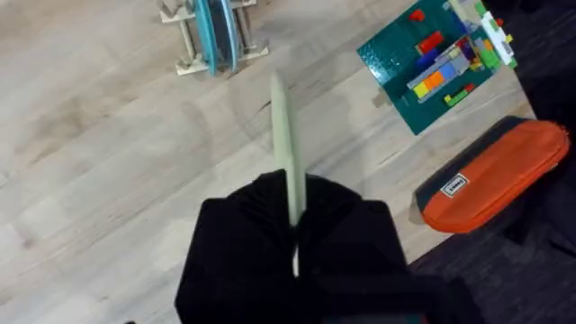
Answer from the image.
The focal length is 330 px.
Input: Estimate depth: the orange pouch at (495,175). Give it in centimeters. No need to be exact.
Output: 45 cm
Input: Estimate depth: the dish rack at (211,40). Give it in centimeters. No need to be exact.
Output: 35 cm
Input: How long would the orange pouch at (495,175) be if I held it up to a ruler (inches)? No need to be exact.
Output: 9 in
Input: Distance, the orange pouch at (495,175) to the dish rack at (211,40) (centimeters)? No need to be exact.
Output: 41 cm
